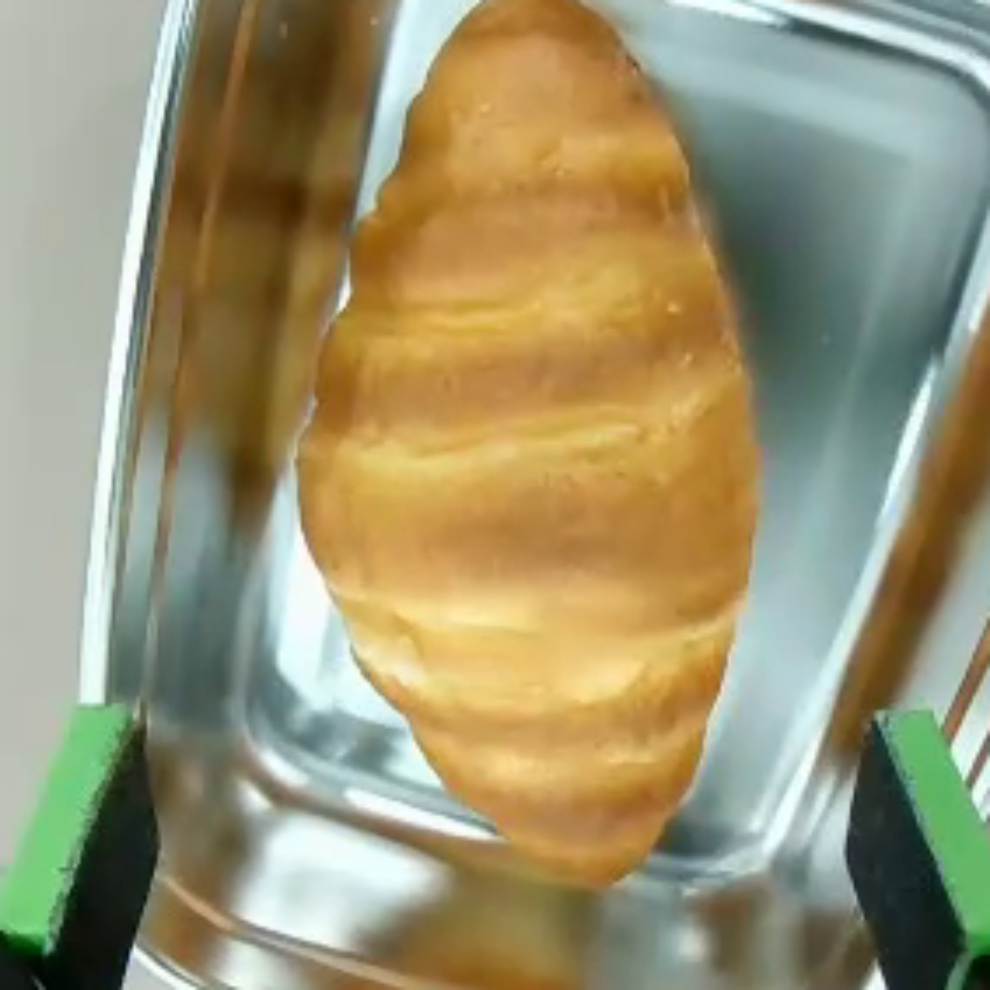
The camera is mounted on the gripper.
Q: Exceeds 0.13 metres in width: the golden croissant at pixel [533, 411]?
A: no
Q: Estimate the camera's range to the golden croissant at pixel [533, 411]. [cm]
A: 16.9
